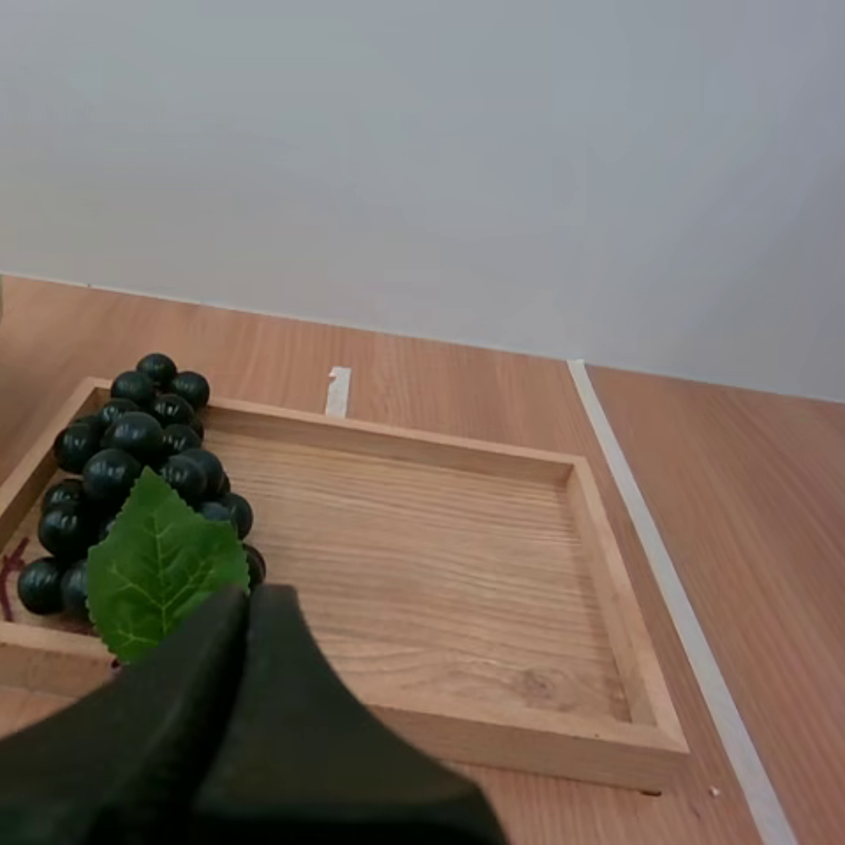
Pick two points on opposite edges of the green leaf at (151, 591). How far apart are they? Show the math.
Actual size ≈ 5.0 cm
Endpoints: (110, 652), (203, 517)
Apparent size = √((203 − 110)² + (652 − 517)²) = 164 px
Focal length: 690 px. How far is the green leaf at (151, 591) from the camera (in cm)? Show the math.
Depth = focal length × actual size ÷ apparent size = 690 × 5.0 ÷ 164 = 21.0 cm
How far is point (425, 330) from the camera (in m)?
0.49
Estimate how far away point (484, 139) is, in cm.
41.1
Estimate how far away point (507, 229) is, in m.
0.44
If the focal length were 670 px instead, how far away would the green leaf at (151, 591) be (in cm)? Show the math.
Depth = focal length × actual size ÷ apparent size = 670 × 5.0 ÷ 164 = 20.4 cm
